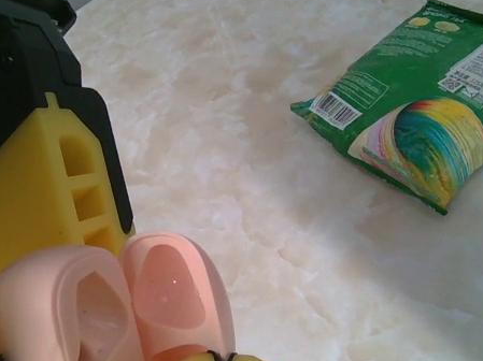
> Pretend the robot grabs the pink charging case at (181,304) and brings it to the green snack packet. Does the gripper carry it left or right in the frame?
right
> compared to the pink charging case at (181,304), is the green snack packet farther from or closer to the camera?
farther
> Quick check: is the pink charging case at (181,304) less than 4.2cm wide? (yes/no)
yes
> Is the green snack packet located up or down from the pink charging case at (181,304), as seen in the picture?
up
